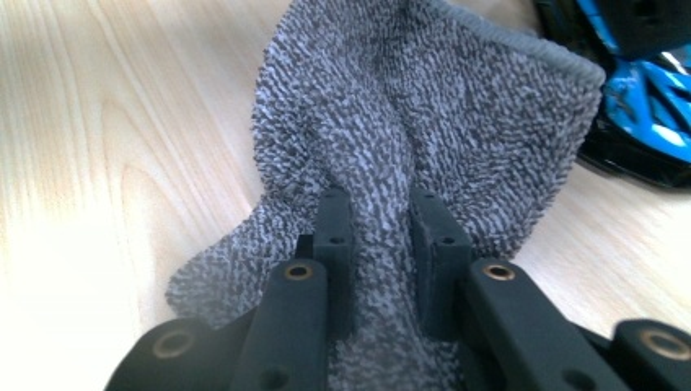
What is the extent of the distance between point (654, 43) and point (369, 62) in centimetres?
9.3

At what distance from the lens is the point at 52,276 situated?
4.88 inches

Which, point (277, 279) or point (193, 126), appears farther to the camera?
point (193, 126)

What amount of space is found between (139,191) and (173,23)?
0.100 meters

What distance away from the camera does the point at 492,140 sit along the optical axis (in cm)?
10.2

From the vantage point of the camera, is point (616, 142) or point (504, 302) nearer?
point (504, 302)

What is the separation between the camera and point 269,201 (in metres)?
0.111

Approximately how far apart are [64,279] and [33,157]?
2.46 inches

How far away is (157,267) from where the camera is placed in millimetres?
122

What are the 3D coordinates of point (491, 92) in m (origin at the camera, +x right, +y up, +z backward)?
(0.044, 0.031, -0.106)

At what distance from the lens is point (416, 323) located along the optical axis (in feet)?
0.265

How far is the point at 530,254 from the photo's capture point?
0.108m

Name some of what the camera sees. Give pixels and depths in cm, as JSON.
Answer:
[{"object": "grey terry cloth", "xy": [424, 123], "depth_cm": 11.7}]

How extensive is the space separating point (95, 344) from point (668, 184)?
19.6 cm

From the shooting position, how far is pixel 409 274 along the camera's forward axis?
0.086 meters

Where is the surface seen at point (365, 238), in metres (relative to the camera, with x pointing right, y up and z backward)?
(0.005, -0.011, -0.091)

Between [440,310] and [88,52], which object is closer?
[440,310]

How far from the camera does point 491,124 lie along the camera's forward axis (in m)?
0.104
